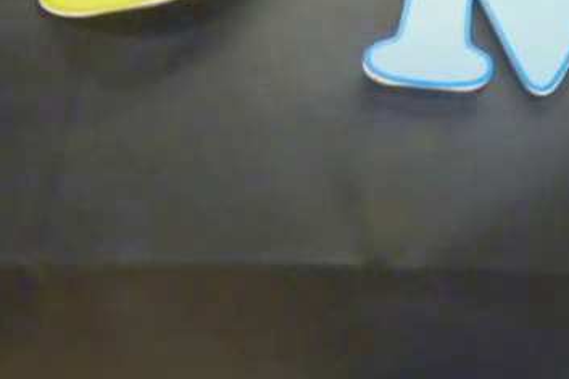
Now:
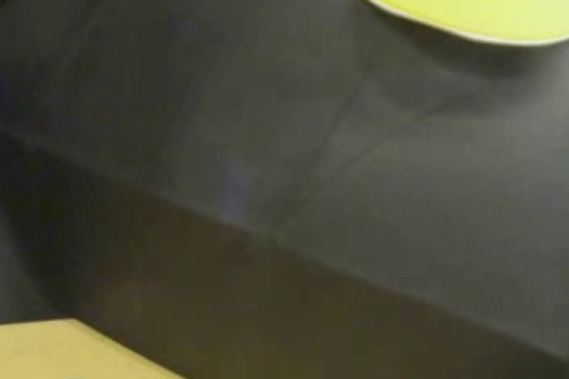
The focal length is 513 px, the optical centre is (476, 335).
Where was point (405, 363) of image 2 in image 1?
[205, 330]
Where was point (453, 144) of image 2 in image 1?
[171, 101]
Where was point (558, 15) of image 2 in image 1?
out of view
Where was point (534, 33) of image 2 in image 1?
out of view
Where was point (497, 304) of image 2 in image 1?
[266, 236]
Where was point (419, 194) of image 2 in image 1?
[154, 161]
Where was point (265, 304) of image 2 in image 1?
[69, 322]
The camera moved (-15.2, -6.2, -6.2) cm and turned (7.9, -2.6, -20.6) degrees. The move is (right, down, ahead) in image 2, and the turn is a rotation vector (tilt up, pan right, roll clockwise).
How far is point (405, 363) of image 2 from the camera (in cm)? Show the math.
Same point in image 1: (205, 330)
Lens distortion: too large to triangulate
Estimated depth ≈ 50.2 cm
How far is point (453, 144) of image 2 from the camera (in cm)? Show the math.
Same point in image 1: (171, 101)
Lens distortion: too large to triangulate
Estimated depth ≈ 49.1 cm
